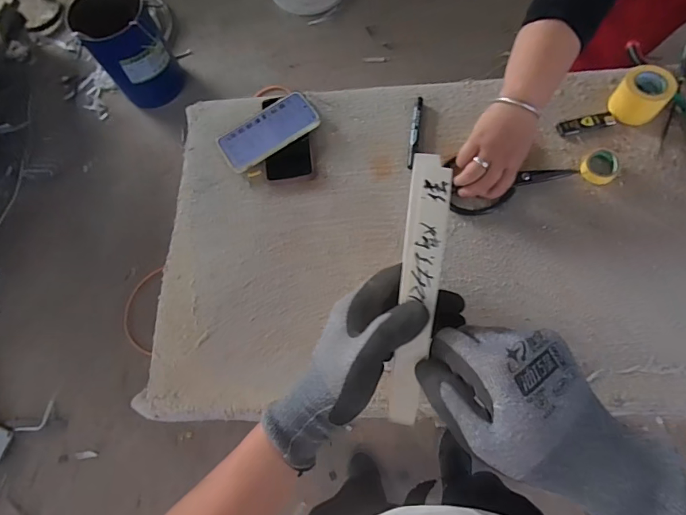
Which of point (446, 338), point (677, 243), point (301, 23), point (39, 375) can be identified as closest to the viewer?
point (446, 338)

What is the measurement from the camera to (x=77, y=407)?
4.832 ft

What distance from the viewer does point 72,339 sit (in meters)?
1.53

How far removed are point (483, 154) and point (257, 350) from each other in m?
0.40

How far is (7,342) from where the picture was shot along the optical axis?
154.3cm

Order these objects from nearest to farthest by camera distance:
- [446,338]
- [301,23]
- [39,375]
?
1. [446,338]
2. [39,375]
3. [301,23]

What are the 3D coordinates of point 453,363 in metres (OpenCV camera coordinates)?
(0.076, 0.073, 0.291)

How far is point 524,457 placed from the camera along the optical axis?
257 mm

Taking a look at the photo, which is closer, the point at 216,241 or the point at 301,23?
the point at 216,241

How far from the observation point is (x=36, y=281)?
1.59 meters

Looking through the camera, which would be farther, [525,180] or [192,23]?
[192,23]

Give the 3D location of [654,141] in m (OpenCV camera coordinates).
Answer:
(0.454, -0.170, 0.617)

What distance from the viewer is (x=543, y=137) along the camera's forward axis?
2.089ft

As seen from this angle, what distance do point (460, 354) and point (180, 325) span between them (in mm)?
429

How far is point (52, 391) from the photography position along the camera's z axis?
1.49m

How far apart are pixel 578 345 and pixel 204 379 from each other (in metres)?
0.48

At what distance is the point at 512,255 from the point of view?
0.58 meters

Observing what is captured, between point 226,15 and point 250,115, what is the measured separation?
5.364 ft

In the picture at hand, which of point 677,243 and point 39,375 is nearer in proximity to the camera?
point 677,243

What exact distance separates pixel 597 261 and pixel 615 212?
0.08m

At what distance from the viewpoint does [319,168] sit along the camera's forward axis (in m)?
0.66

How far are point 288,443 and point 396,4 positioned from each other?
193.0 centimetres

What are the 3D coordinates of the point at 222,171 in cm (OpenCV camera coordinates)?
(-19.2, -13.7, 67.3)
